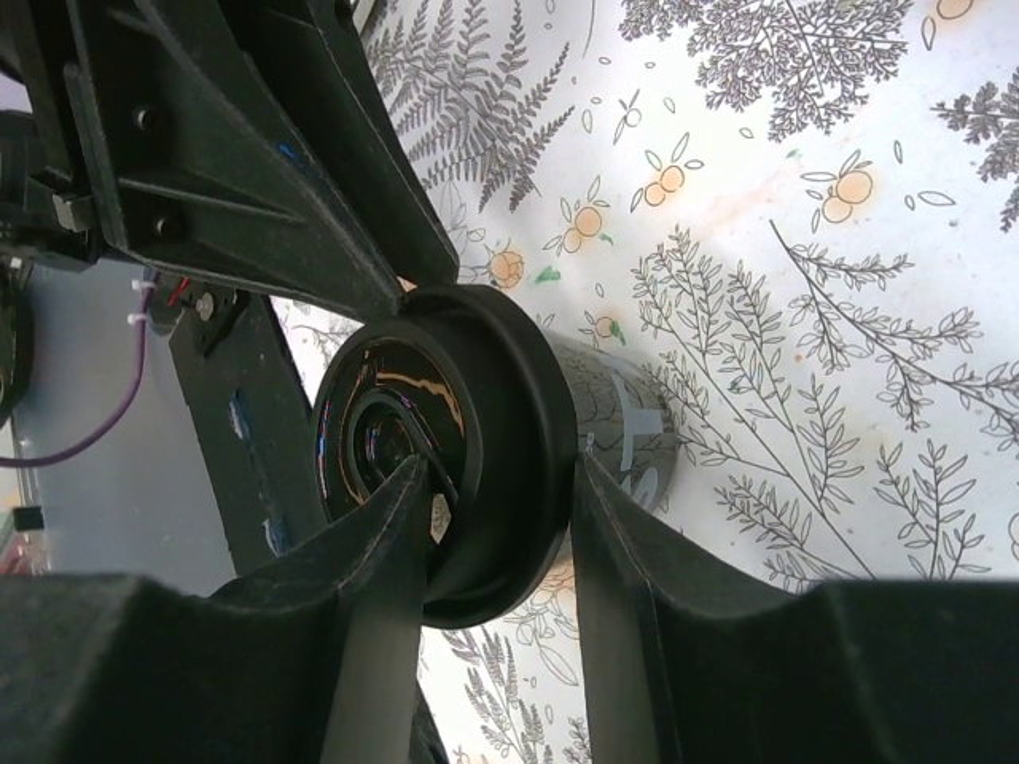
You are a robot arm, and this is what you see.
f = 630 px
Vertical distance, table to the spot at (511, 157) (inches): 0
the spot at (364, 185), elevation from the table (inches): 4
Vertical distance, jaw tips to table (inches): 4
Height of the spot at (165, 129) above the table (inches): 6
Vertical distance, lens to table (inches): 8
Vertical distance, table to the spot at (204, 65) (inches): 6
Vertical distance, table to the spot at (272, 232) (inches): 5
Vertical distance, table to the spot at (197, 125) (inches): 6
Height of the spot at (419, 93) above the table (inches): 0
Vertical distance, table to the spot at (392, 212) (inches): 4
